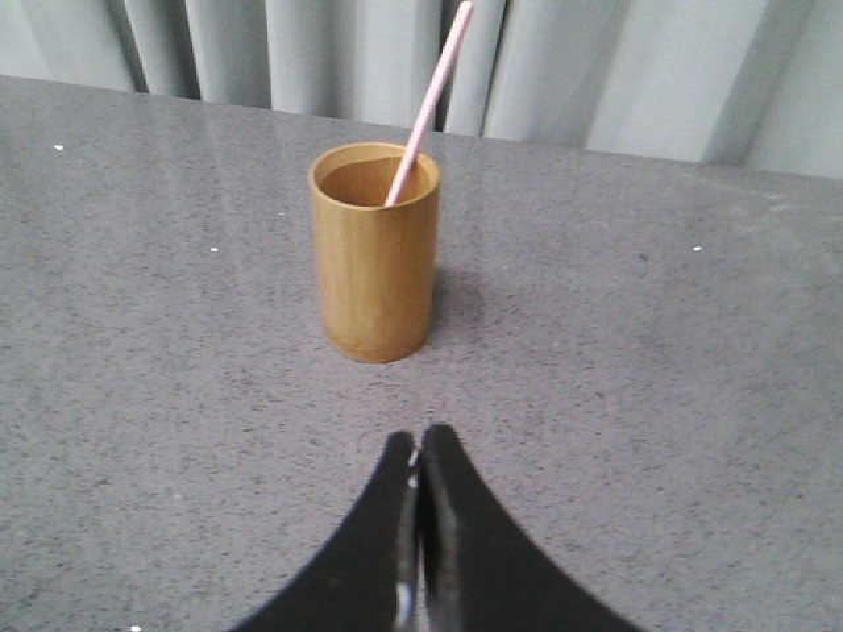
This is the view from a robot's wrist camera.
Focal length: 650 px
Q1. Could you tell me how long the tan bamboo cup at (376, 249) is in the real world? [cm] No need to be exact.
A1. Roughly 15 cm.

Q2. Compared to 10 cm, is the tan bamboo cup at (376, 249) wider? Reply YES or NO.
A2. NO

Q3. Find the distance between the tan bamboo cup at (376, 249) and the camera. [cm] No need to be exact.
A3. 38 cm.

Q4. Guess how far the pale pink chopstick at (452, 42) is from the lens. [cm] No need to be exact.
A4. Estimated at 40 cm.

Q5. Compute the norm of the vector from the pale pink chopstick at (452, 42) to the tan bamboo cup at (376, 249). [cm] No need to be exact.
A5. Estimated: 14 cm.

